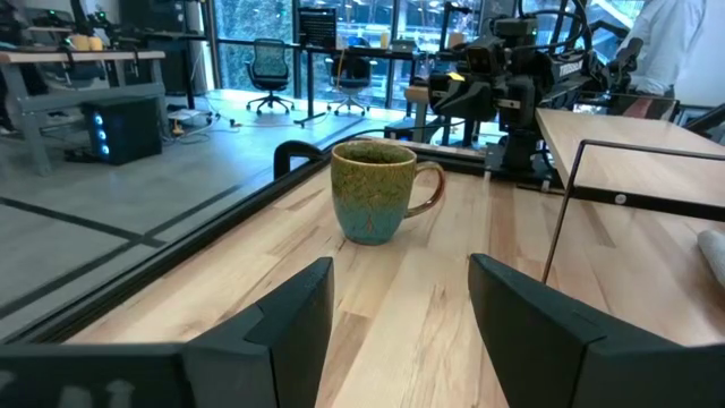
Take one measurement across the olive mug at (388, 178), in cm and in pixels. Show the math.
Real size ≈ 12.9 cm
Opposite edges: (388, 143), (388, 240)
Size in pixels = 240 - 143 = 97 px
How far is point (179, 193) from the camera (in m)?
2.636
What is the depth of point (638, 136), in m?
0.466
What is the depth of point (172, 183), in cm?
280.1
